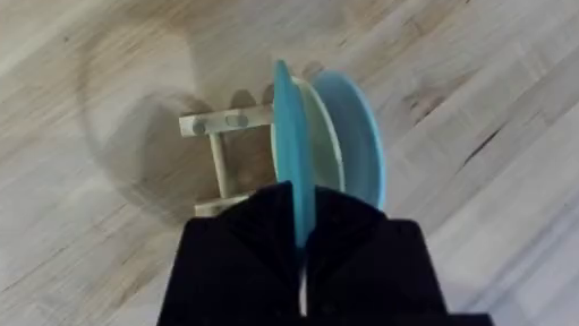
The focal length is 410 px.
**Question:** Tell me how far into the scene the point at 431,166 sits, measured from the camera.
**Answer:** 37 cm

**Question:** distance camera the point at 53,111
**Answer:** 30 cm

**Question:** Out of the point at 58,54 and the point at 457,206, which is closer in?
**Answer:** The point at 58,54

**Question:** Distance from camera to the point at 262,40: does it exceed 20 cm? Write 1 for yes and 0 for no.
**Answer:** 1

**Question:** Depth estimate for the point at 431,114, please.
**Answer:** 37 cm

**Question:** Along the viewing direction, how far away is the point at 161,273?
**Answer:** 33 cm

